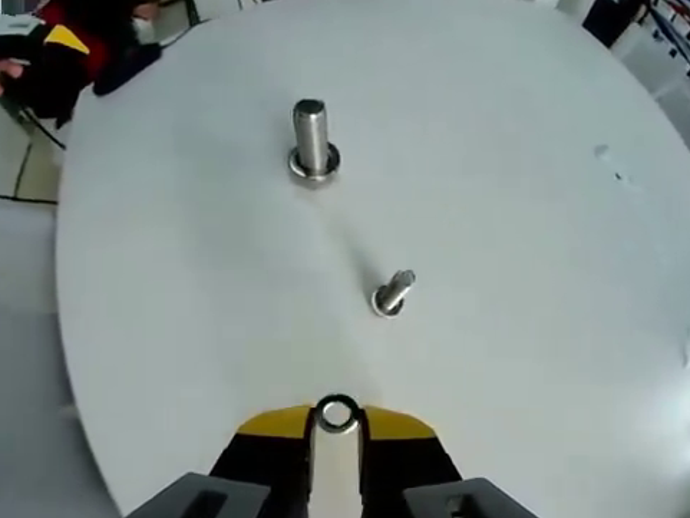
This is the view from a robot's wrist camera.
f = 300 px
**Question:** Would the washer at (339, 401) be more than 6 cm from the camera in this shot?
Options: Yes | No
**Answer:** Yes

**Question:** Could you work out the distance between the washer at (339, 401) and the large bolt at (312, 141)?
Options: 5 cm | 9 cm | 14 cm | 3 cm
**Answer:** 14 cm

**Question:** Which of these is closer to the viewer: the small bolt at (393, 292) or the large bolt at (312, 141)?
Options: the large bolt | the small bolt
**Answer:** the small bolt

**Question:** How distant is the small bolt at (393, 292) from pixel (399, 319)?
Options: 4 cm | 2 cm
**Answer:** 4 cm

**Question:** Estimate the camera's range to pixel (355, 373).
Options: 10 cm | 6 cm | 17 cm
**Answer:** 17 cm

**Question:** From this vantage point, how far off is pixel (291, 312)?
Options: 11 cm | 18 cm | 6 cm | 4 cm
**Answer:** 18 cm

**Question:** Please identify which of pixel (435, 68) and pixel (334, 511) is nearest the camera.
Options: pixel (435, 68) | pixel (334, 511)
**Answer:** pixel (334, 511)

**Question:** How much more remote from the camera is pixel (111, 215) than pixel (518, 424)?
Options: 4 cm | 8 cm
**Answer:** 4 cm

